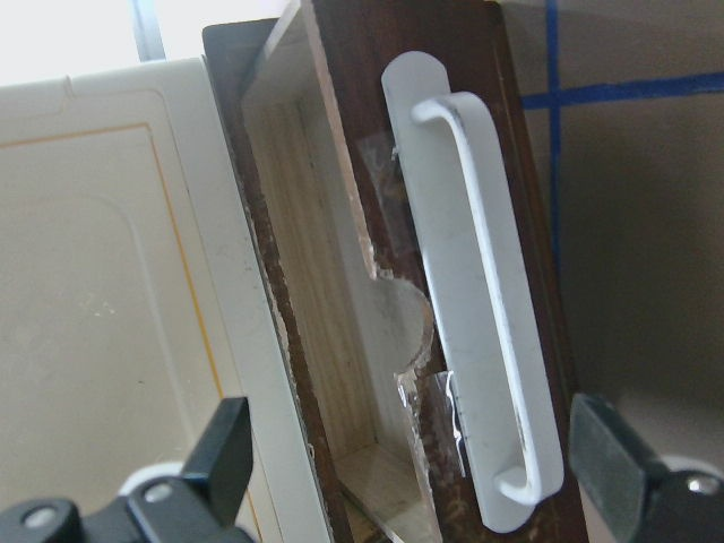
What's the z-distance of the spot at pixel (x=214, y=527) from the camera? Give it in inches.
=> ~3.1 inches
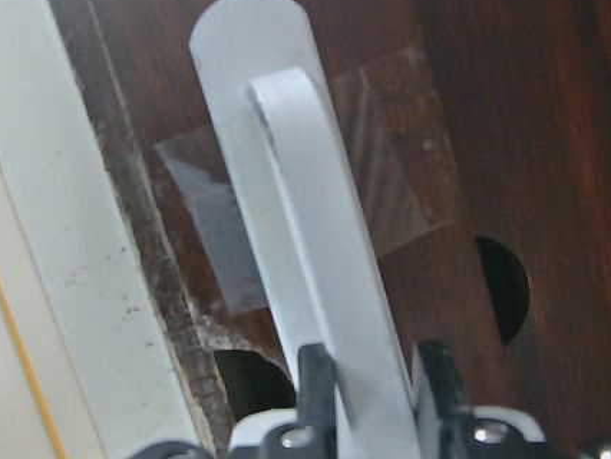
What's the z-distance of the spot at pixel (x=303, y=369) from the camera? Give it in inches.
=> ~5.6 inches
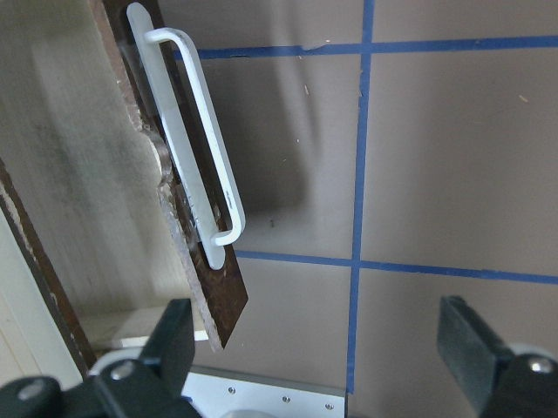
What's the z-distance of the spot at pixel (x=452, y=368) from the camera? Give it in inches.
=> ~5.3 inches
